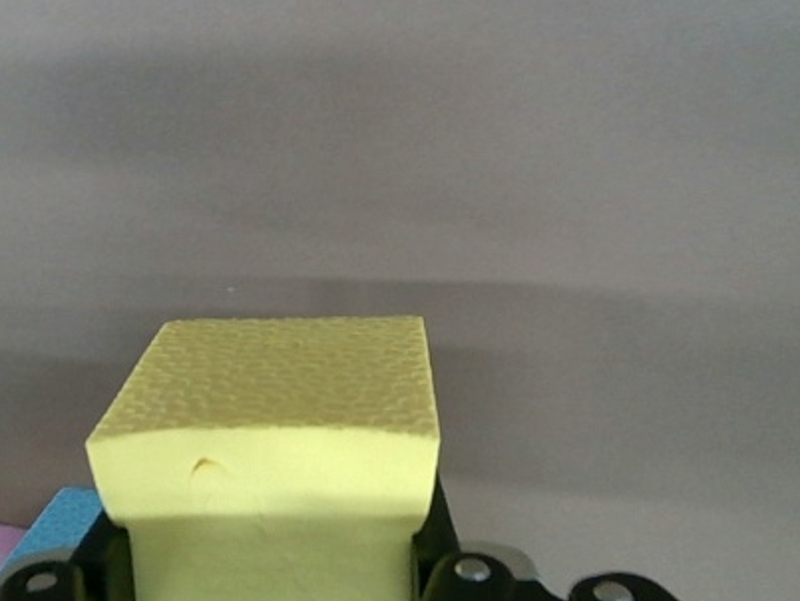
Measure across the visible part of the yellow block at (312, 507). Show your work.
True size ≈ 5.4 cm
Edge pixels: (104, 507), (426, 507)
Apparent size = 426 - 104 = 322 px
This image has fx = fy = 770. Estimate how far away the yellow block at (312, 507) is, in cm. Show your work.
Depth = focal length · true size / apparent size = 770 · 5.4 / 322 = 12.9 cm
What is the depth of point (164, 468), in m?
0.128
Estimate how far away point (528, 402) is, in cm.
22.8
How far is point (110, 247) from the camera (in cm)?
23.8
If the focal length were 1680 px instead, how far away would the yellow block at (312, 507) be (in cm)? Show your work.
Depth = focal length · true size / apparent size = 1680 · 5.4 / 322 = 28.2 cm
